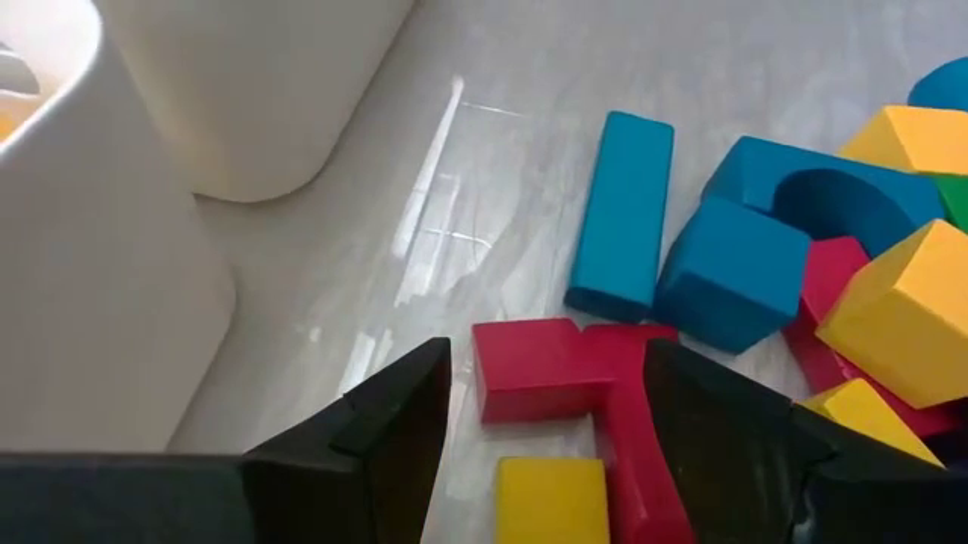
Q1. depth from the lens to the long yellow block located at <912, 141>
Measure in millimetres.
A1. 161 millimetres

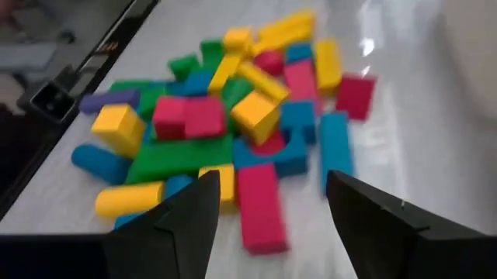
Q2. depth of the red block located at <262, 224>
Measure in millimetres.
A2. 177 millimetres

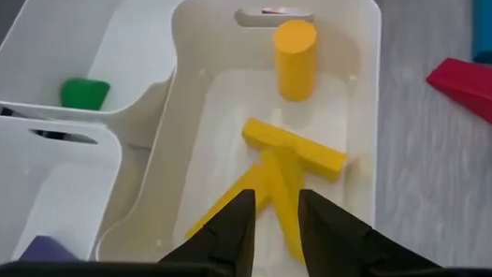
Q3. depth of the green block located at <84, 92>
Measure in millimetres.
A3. 284 millimetres

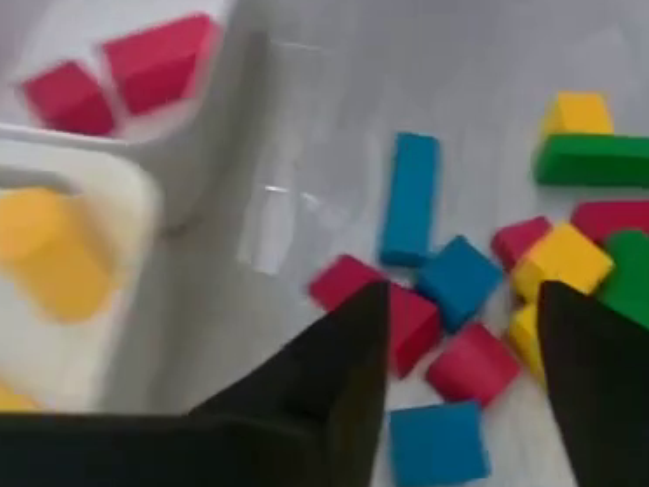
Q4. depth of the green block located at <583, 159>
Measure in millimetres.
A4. 312 millimetres

